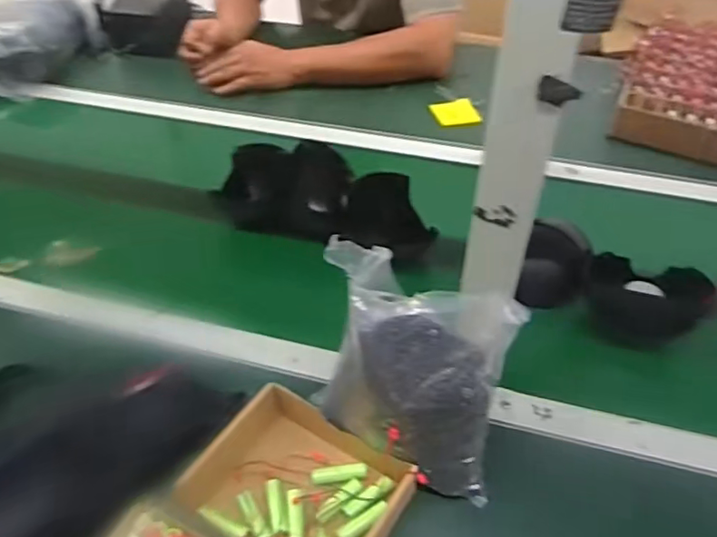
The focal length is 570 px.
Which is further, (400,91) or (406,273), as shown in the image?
(400,91)

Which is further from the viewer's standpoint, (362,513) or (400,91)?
(400,91)

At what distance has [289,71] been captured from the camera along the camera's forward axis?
105.4 cm

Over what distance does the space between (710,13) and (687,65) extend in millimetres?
856

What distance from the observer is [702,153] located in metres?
0.870

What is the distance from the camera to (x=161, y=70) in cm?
128.8

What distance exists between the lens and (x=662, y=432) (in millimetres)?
566

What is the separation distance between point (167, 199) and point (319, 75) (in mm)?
434

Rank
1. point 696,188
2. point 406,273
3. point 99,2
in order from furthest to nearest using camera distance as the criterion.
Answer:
1. point 99,2
2. point 696,188
3. point 406,273

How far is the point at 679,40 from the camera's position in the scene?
3.521 ft

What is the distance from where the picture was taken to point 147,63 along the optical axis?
4.163 ft

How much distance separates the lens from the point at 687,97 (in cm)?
90.8

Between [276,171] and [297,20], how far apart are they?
72.5 centimetres

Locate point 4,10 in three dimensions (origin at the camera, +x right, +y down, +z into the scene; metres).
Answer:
(-0.676, -0.491, 1.150)

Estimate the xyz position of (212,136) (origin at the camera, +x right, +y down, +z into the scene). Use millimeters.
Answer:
(-355, -319, 1426)

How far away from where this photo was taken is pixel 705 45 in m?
1.057

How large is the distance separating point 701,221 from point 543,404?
1.707 ft

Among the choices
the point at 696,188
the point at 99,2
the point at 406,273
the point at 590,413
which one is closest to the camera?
the point at 590,413

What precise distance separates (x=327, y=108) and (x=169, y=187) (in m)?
0.393

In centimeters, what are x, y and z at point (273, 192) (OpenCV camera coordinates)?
(-11.4, -10.1, 78.1)

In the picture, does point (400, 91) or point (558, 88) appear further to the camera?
point (400, 91)

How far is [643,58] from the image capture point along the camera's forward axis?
3.337 ft

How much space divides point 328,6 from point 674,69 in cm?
70.9
